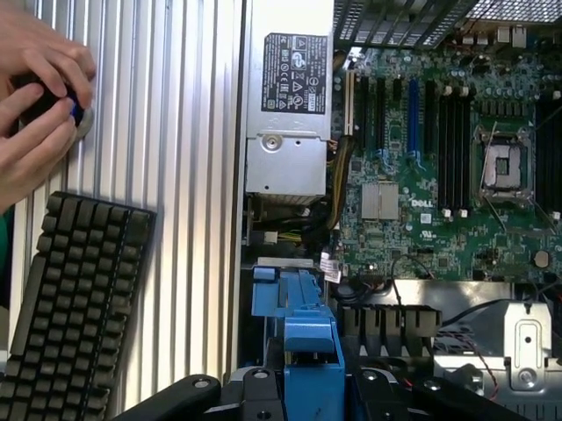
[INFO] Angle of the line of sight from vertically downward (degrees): 2 deg
